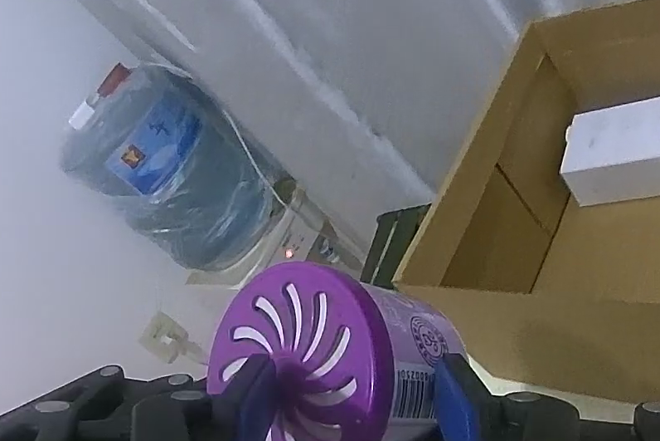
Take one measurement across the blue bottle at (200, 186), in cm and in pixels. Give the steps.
Physical size: about 41.6 cm
Endpoints: (92, 95), (261, 237)
Apparent size = sqrt((261 - 92)^2 + (237 - 95)^2) = 221 px
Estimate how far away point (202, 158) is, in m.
1.079
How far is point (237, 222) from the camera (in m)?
1.151
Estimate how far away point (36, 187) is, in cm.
103.0
